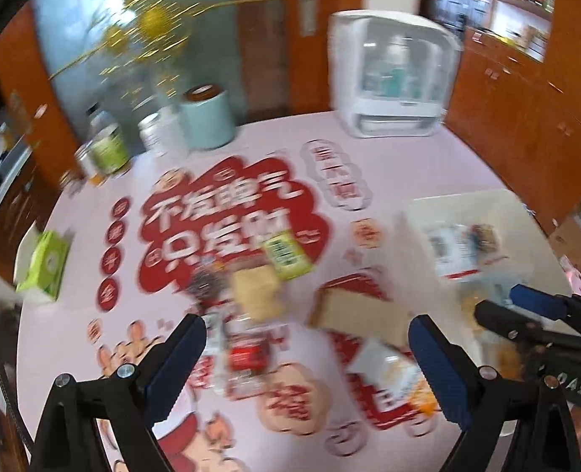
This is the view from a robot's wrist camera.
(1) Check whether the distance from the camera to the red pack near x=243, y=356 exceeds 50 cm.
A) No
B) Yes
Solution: A) No
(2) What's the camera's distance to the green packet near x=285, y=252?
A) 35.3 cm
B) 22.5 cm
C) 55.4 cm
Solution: A) 35.3 cm
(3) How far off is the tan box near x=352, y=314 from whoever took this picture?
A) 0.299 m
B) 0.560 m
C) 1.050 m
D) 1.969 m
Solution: A) 0.299 m
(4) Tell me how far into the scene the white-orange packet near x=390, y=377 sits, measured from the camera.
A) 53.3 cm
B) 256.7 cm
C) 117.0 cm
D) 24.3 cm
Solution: D) 24.3 cm
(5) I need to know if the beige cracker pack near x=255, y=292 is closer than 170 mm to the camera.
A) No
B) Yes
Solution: A) No
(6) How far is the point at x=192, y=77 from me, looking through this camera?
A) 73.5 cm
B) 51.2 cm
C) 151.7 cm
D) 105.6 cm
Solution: B) 51.2 cm
